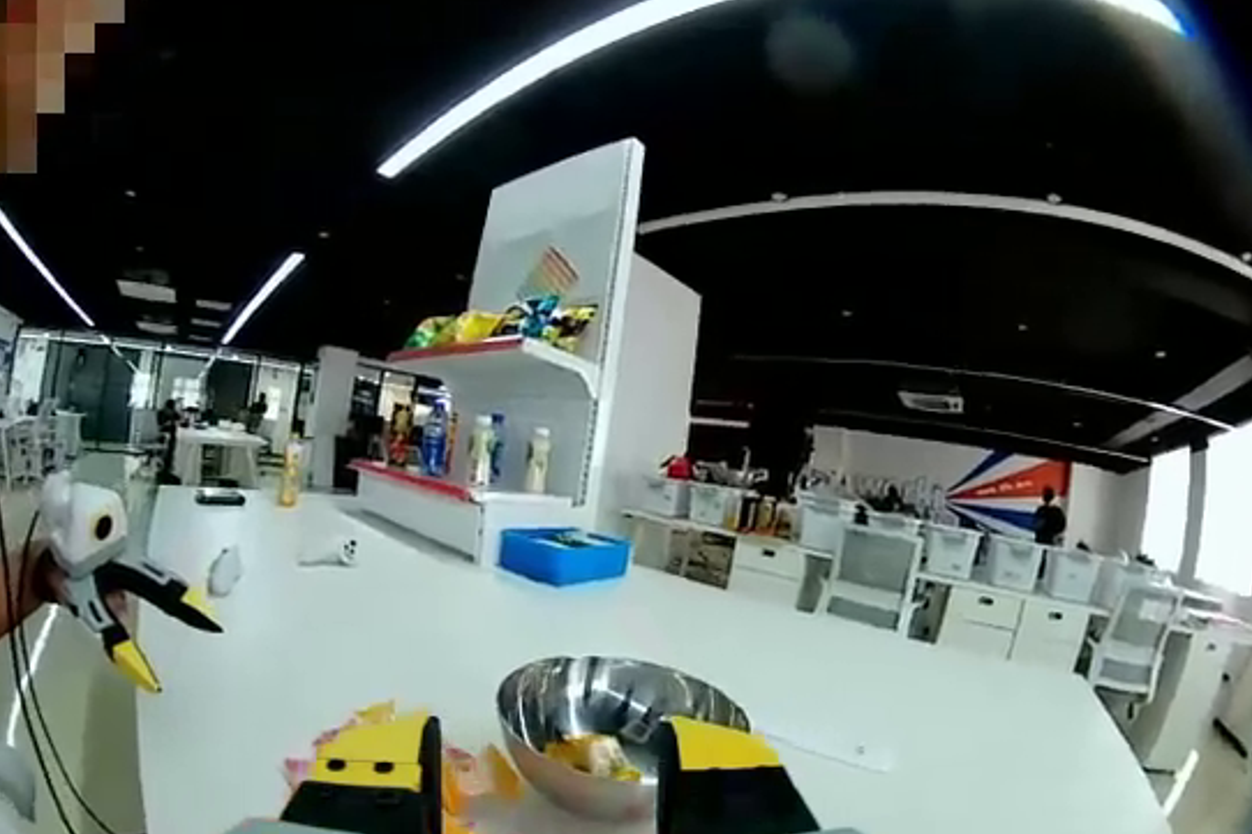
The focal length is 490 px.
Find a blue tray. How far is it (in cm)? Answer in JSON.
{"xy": [530, 553], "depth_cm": 106.7}
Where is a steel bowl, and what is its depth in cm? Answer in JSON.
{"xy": [550, 698], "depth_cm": 40.4}
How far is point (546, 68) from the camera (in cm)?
141.0
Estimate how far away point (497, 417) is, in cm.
148.9
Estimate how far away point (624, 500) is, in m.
3.23
